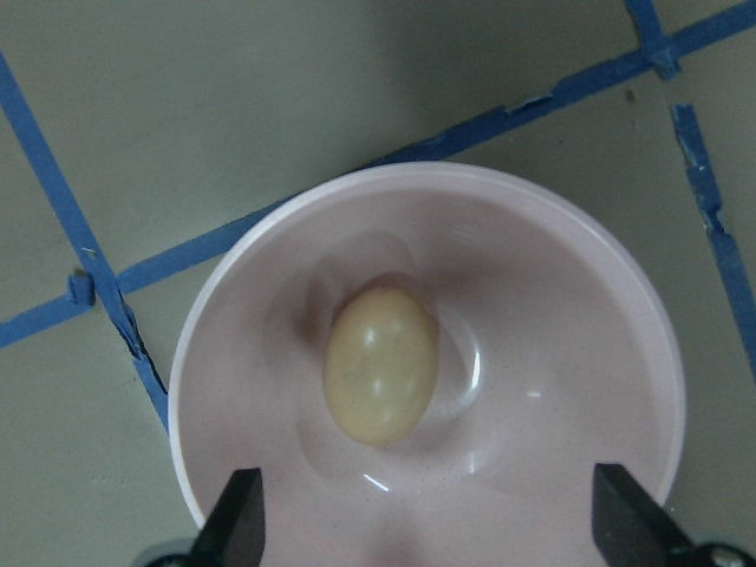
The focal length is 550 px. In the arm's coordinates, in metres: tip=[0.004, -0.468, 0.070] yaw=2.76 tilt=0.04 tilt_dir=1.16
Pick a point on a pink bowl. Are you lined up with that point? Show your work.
Pink bowl: pixel (567, 307)
Going straight down, the gripper lands at: (415, 428)
Gap right in the image ≈ 0.055 m
Gap up in the image ≈ 0.043 m
Image right, in the arm's axes = (cos(yaw), sin(yaw)) = (cos(2.76), sin(2.76)) = (-0.928, 0.372)
Image up, in the arm's axes = (-sin(yaw), cos(yaw)) = (-0.372, -0.928)
Move = gap right * image right + gap up * image up = 0.055 * (-0.928, 0.372) + 0.043 * (-0.372, -0.928) = (-0.067, -0.019) m
New position = tip + move = (0.004, -0.468) + (-0.067, -0.019) = (-0.063, -0.487) m
Distance to move = sqrt((-0.067)^2 + (-0.019)^2) = 0.070 m
Lined up (within 0.02 m)? 0.070 >= 0.02, so no
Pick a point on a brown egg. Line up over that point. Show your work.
Brown egg: pixel (379, 366)
Going straight down, the gripper lands at: (415, 428)
Gap right in the image ≈ -0.013 m
Gap up in the image ≈ 0.024 m
Image right, in the arm's axes = (cos(yaw), sin(yaw)) = (cos(2.76), sin(2.76)) = (-0.928, 0.372)
Image up, in the arm's axes = (-sin(yaw), cos(yaw)) = (-0.372, -0.928)
Move = gap right * image right + gap up * image up = -0.013 * (-0.928, 0.372) + 0.024 * (-0.372, -0.928) = (0.003, -0.027) m
New position = tip + move = (0.004, -0.468) + (0.003, -0.027) = (0.007, -0.495) m
Distance to move = sqrt(0.003^2 + (-0.027)^2) = 0.027 m
Lined up already (within 0.02 m)? 0.027 >= 0.02, so no
